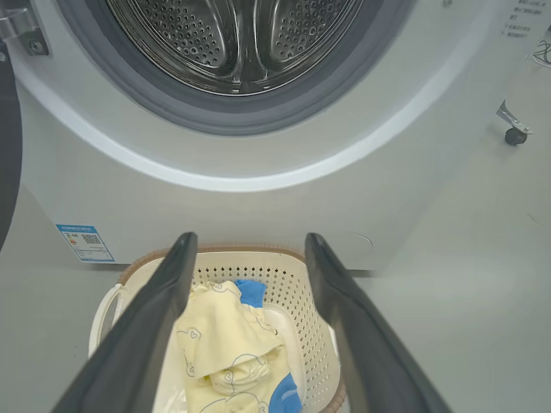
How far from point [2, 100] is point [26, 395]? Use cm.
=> Looks like 41.7cm.
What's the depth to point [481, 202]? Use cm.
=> 75.0cm from the camera.
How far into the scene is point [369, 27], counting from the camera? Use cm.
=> Approximately 26.0cm.
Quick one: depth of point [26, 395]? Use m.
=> 0.367m, roughly.
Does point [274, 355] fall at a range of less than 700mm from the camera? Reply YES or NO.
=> YES.
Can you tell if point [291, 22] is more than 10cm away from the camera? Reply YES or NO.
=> YES.
